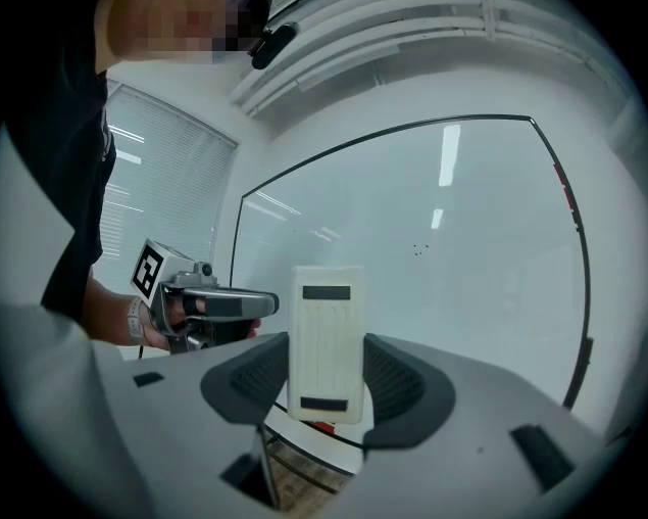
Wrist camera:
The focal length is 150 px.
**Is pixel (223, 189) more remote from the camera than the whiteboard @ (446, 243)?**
yes

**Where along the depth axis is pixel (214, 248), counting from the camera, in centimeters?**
I'd estimate 98.2 centimeters.

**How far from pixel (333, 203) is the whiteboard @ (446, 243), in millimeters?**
~314 millimeters

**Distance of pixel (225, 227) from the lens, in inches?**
Roughly 40.5 inches from the viewpoint.

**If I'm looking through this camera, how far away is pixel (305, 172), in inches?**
Maybe 20.8 inches.

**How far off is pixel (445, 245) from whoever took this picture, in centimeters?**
It's roughly 27.4 centimeters from the lens.

